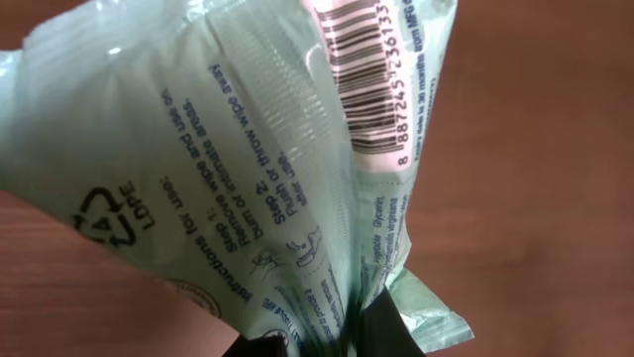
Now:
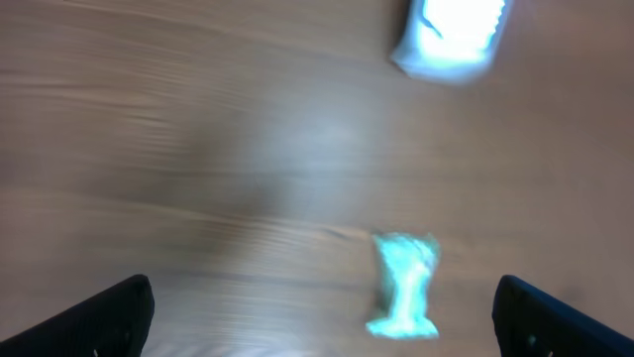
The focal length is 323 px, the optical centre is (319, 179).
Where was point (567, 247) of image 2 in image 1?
[523, 213]
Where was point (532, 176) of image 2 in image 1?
[479, 149]
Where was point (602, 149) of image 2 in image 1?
[534, 121]
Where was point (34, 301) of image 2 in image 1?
out of view
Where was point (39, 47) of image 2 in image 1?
out of view
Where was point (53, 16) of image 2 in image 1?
out of view
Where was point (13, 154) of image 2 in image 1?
out of view
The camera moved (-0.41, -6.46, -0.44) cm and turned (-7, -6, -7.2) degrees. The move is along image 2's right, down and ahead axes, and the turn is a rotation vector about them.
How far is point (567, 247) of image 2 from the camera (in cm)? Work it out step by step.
In image 1: (523, 213)
Lens distortion: small
Without the rotation = (523, 213) rotated by (7, 6, 7.2) degrees = (567, 204)
Disparity in y = 204 - 247 = -43 px
Pixels from centre = 204 - 179 = 25 px
Depth = (focal length * move down - pixels from centre * move ahead) / disparity = (323 * (-6.46) - 25 * (-0.44)) / (-43) = (-2086.58 - (-11)) / (-43) = -2075.58 / (-43) = 48.3 cm
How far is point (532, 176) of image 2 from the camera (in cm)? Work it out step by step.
In image 1: (479, 149)
Lens distortion: small
Without the rotation = (479, 149) rotated by (7, 6, 7.2) degrees = (532, 130)
Disparity in y = 130 - 176 = -46 px
Pixels from centre = 130 - 179 = -49 px
Depth = (focal length * move down - pixels from centre * move ahead) / disparity = (323 * (-6.46) - (-49) * (-0.44)) / (-46) = (-2086.58 - 21.56) / (-46) = -2108.14 / (-46) = 45.8 cm
